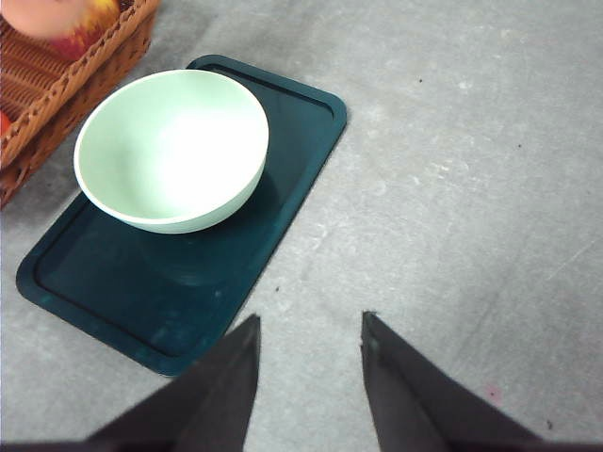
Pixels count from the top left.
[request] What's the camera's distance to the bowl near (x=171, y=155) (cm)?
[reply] 35.0
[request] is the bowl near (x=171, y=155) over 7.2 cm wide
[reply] Yep.
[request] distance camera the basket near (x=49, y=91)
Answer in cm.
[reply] 30.8
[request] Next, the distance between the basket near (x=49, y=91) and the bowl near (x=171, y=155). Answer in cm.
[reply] 9.3
